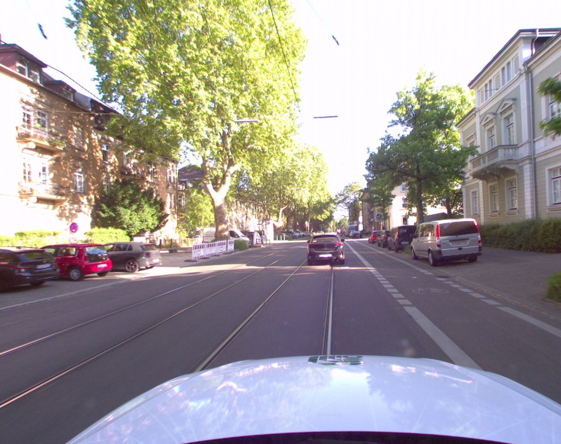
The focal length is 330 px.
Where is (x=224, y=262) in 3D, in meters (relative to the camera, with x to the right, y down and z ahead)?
(-2.91, 2.25, 19.05)

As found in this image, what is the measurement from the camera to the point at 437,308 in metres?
6.10

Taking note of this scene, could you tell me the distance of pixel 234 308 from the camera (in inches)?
273

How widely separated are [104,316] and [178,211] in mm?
45348

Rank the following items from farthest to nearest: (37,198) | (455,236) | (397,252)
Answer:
(37,198), (397,252), (455,236)

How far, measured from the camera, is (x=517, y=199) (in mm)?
17686

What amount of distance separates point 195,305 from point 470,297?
6068 mm

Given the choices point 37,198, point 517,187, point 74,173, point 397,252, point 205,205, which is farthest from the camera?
point 205,205

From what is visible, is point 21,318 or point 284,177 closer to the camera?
point 21,318

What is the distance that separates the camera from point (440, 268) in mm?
12081

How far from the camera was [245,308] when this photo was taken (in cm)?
699

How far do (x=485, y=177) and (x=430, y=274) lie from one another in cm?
1424

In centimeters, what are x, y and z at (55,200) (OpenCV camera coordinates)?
(-1731, -160, 2931)

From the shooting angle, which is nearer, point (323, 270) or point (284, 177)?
point (323, 270)

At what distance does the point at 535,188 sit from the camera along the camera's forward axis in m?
15.8

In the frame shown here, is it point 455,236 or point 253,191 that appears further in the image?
point 253,191

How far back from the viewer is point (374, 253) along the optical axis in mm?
20958

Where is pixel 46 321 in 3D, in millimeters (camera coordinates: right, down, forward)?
(-4435, 1909, 7192)

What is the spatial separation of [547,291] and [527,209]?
1300cm

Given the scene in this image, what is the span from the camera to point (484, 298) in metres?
6.73

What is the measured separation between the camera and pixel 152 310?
7.40 metres

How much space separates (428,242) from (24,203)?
2732cm

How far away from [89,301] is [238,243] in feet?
76.6
